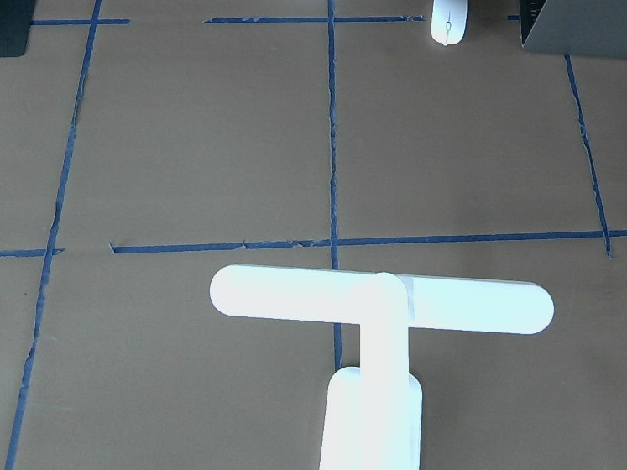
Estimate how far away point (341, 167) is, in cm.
88.3
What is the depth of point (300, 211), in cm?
85.2
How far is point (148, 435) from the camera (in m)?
0.73
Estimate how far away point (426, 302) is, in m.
0.47
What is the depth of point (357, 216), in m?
0.85
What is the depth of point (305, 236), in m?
0.84
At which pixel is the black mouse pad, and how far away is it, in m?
(12, 0), 0.983 m
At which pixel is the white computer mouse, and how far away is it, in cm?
(448, 26), 97.3 cm
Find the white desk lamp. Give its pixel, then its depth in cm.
(373, 410), 42.5 cm
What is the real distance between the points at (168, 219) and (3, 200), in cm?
24.1
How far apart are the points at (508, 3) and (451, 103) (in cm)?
23.5
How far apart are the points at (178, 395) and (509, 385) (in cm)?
43.2
